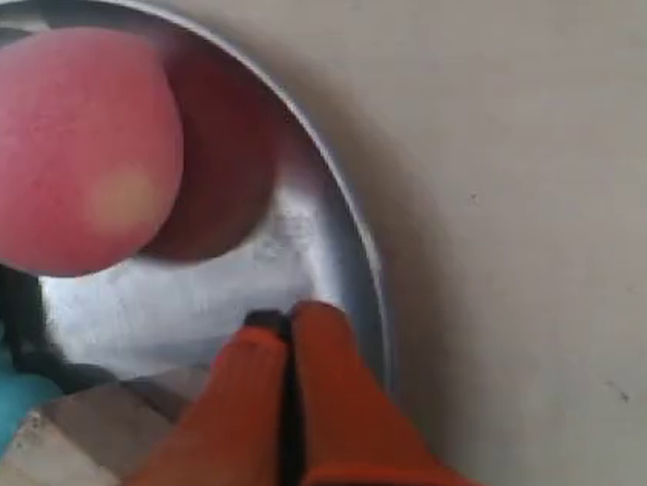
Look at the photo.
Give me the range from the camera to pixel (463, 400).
about 23.7 cm
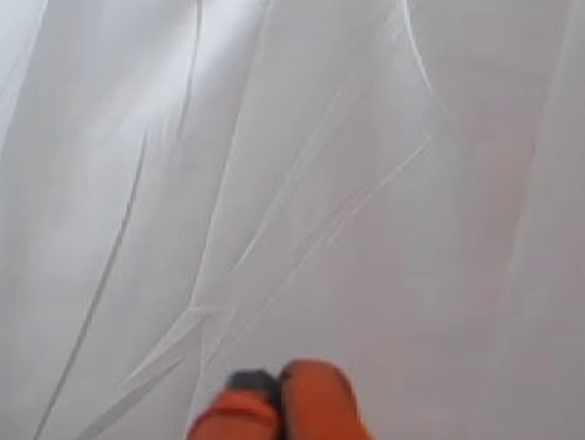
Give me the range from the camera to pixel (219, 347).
about 84.6 cm
